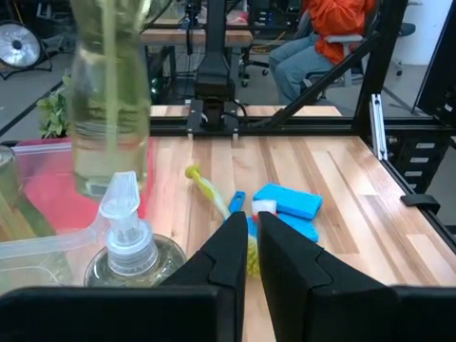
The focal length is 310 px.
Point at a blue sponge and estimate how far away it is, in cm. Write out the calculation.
Position in the image: (297, 203)
Edges: (256, 193), (318, 209)
Apparent span = √((318 − 256)² + (209 − 193)²) = 64 px
Physical span ≈ 9.8 cm
Depth = focal length × physical span / apparent span = 310 × 9.8 / 64 = 47.5 cm
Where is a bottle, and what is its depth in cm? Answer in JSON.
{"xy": [142, 256], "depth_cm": 16.6}
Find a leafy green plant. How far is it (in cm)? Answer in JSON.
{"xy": [50, 104], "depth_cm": 54.6}
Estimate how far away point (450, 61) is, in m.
2.272
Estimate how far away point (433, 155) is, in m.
0.729
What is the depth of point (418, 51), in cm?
319.9
